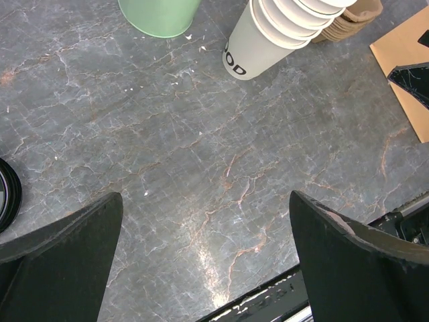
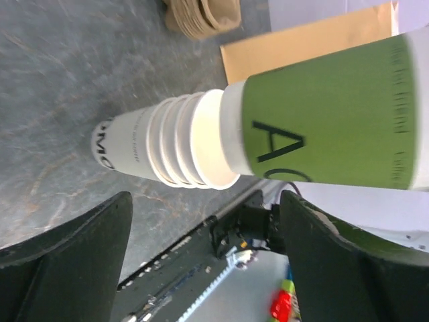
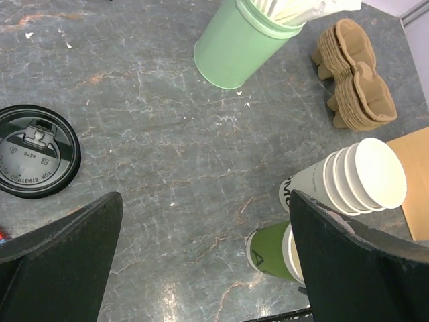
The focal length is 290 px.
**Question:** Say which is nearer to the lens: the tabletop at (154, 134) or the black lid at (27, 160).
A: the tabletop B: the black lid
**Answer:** B

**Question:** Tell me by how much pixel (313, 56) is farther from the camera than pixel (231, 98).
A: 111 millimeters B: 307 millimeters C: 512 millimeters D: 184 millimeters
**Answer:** A

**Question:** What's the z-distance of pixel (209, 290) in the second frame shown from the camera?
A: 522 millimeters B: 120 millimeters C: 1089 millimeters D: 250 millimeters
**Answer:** A

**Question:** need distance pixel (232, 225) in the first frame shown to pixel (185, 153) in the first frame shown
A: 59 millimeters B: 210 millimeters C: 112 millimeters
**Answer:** C

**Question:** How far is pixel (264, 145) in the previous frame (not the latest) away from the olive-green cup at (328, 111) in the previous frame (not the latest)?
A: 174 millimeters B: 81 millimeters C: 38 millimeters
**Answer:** C

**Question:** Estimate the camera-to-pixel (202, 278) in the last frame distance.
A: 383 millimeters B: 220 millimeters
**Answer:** A

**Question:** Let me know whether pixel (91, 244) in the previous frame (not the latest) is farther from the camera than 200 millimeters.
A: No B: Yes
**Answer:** A

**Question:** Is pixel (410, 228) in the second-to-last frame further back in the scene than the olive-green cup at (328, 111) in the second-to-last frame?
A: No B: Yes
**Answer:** B

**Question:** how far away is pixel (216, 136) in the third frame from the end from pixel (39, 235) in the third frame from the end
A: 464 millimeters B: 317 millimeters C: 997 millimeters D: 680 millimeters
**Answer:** B

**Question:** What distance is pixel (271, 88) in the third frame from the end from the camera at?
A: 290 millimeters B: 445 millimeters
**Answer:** B

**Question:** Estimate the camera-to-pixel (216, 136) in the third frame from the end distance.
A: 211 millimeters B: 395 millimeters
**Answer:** B

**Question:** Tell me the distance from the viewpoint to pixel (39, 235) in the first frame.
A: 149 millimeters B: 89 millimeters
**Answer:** B

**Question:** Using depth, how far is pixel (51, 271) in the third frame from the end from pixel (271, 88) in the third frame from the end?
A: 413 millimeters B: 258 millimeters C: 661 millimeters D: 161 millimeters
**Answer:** A

